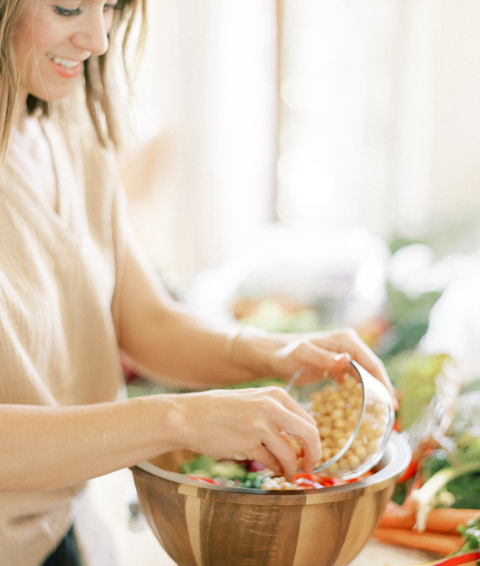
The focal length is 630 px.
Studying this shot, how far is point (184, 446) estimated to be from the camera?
722 mm

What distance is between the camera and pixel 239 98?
126 inches

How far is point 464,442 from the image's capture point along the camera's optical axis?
110cm

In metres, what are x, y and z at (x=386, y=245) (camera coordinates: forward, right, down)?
(2.42, 0.57, -0.14)

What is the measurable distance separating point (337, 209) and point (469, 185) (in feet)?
2.34

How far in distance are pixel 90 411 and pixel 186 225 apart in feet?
8.63

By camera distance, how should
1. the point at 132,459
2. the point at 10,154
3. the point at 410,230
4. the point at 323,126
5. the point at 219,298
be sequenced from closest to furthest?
the point at 132,459, the point at 10,154, the point at 219,298, the point at 410,230, the point at 323,126

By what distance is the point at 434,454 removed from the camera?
110cm

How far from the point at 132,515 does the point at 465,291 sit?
1.13 m

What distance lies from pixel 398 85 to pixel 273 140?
724 mm

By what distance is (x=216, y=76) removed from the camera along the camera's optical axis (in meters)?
3.10

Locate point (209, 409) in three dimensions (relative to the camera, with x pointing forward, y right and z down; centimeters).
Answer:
(70, -3, 14)

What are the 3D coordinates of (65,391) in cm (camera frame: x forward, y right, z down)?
(94, -26, 16)

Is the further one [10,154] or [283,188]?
[283,188]

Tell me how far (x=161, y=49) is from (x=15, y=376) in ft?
8.69

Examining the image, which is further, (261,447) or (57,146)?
(57,146)

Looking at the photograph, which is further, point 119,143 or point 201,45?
point 201,45

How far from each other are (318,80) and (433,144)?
760mm

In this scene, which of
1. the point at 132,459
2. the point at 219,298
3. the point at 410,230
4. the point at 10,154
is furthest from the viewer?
the point at 410,230

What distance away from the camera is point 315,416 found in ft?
2.82

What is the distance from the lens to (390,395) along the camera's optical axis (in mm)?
842

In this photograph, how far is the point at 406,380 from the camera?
4.47 feet

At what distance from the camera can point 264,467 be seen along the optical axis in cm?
87
